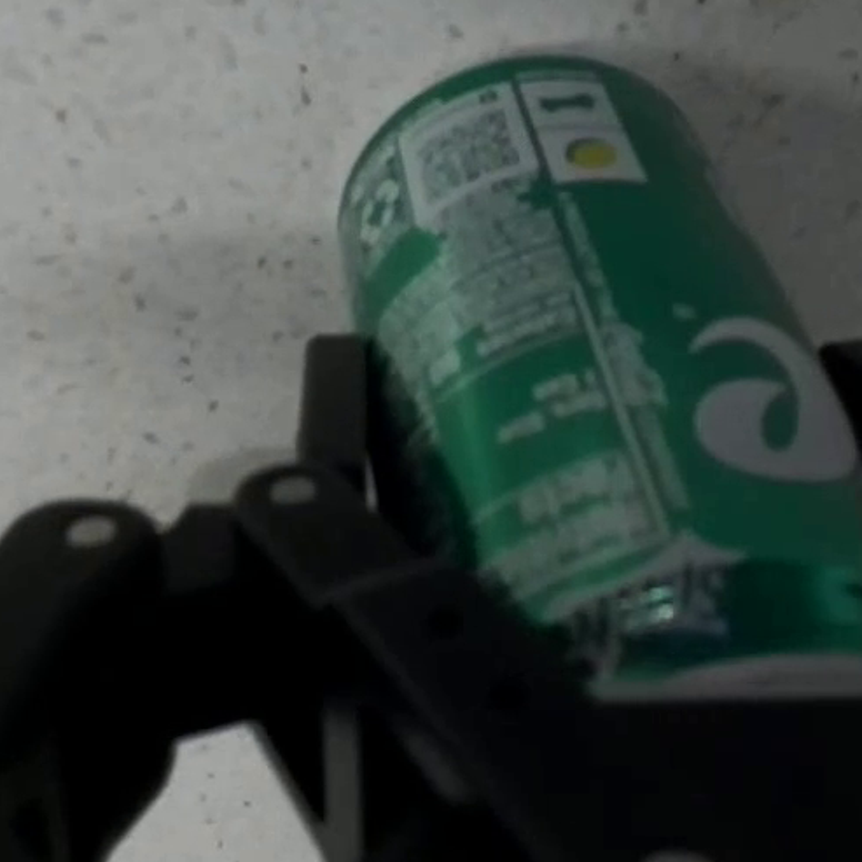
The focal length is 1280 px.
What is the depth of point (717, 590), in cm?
11.7
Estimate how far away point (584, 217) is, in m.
0.152
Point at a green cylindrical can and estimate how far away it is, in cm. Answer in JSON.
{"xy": [605, 375], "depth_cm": 13.5}
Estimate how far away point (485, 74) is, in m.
0.179
